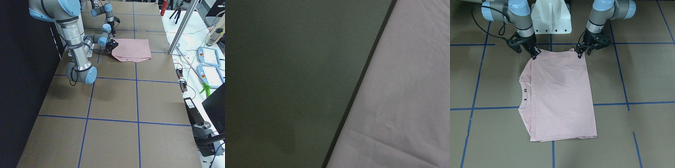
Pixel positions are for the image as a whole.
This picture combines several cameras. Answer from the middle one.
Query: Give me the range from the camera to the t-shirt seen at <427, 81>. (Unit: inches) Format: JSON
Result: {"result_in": 9.3}
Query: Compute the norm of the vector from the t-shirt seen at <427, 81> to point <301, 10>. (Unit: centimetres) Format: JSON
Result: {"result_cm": 15.0}
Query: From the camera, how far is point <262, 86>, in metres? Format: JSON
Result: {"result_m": 0.217}
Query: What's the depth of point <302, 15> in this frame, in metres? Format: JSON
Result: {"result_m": 0.226}
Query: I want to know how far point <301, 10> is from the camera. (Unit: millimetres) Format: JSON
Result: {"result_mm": 226}
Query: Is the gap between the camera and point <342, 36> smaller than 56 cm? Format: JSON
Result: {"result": true}
